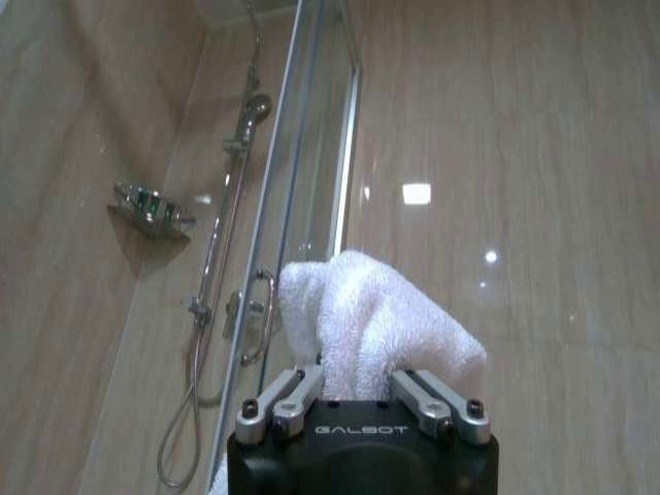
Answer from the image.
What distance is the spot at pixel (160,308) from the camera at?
About 1.327 m.

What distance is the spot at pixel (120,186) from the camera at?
About 1.309 m.

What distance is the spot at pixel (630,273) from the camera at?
About 0.950 m.

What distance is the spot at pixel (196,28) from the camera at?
About 1.742 m.

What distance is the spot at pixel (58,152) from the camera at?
About 1.103 m.

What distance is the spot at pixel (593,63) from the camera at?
About 1.178 m.

